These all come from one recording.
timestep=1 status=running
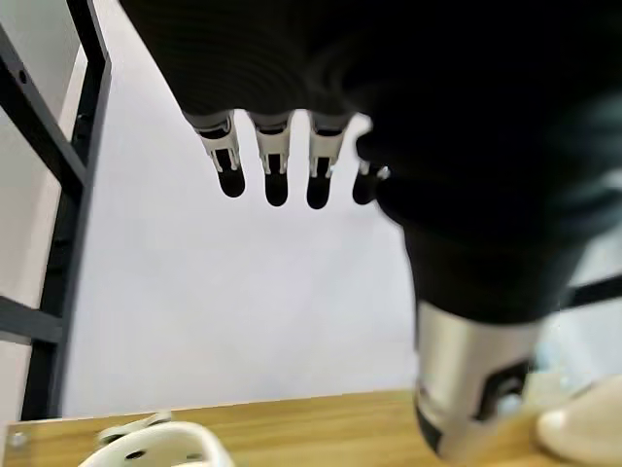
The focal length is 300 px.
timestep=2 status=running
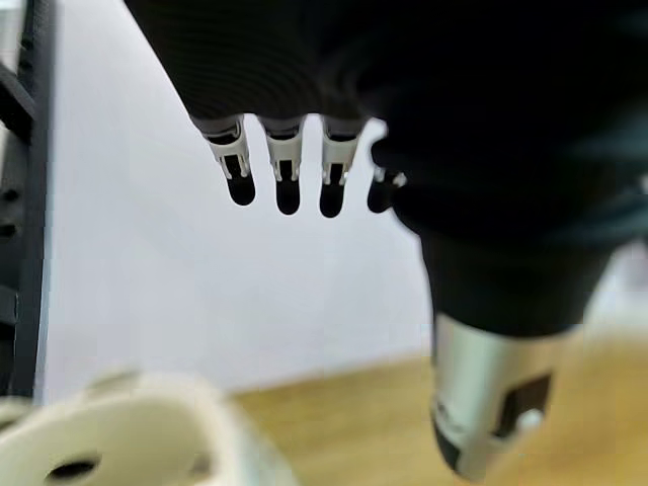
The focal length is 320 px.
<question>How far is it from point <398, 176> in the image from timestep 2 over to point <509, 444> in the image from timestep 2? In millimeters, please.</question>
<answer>My estimate is 95 millimeters.</answer>
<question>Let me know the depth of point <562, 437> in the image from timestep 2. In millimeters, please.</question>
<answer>I'd estimate 205 millimeters.</answer>
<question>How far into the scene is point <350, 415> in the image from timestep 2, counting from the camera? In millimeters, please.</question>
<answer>198 millimeters from the camera.</answer>
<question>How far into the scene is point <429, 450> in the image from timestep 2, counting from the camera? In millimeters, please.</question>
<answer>Maybe 193 millimeters.</answer>
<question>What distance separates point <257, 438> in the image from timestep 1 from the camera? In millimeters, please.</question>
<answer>I'd say 279 millimeters.</answer>
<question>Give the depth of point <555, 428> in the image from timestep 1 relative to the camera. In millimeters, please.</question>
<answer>Point <555, 428> in the image from timestep 1 sits about 288 millimeters away.</answer>
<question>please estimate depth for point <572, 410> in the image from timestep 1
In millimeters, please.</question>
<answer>293 millimeters or so.</answer>
